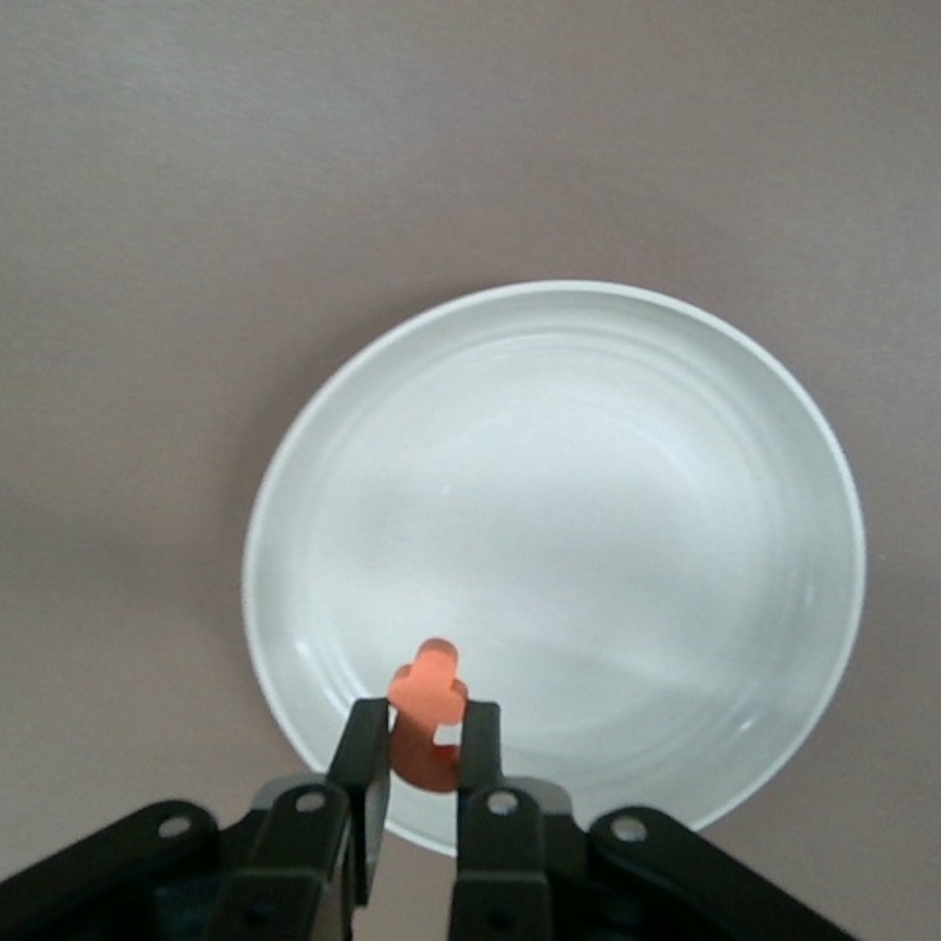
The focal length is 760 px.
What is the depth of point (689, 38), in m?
0.23
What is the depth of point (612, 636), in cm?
26.9
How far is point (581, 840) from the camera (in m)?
0.12
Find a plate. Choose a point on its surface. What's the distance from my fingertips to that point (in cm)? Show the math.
Where the fingertips would meet: at (429, 749), depth: about 16.4 cm
Plate: at (567, 479), depth: about 25.5 cm
Forward = object depth - fingertip depth = 25.5 - 16.4 = 9.1 cm
Right of the fingertips: about 4.0 cm
Down from the fingertips: about -5.8 cm
Total distance = sqrt(forward^2 + right^2 + down^2) = sqrt(9.1^2 + 4.0^2 + (-5.8)^2) = 11.5 cm
